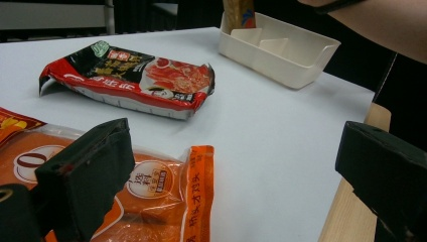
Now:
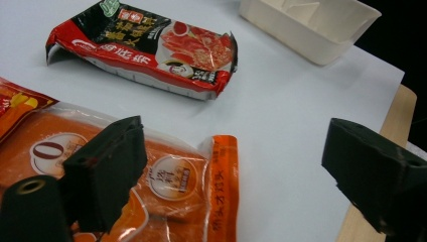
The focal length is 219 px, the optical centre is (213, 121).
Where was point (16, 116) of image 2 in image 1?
[5, 135]
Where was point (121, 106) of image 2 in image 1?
hidden
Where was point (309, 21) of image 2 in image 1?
[282, 54]
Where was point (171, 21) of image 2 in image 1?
[155, 58]
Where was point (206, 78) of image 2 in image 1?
[185, 98]
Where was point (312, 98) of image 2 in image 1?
[289, 115]
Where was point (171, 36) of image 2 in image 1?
[154, 69]
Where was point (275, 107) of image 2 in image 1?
[253, 124]
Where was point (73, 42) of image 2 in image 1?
[64, 76]
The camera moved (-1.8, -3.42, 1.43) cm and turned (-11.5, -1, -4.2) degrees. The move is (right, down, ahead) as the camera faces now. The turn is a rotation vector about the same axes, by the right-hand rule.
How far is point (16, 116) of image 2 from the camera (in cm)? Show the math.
In image 1: (5, 135)
Lens distortion: small
Without the rotation = (5, 135) rotated by (11.5, 1, 4.2) degrees = (10, 76)
Parallax in y = 76 - 116 = -40 px
Pixels from centre = 76 - 121 = -45 px
Depth = (focal length * move down - pixels from centre * move ahead) / parallax = (219 * (-3.42) - (-45) * 1.43) / (-40) = (-748.98 - (-64.35)) / (-40) = -684.63 / (-40) = 17.1 cm
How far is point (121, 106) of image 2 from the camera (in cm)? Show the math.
In image 1: hidden, so can't triangulate
Depth by eye: about 22.2 cm
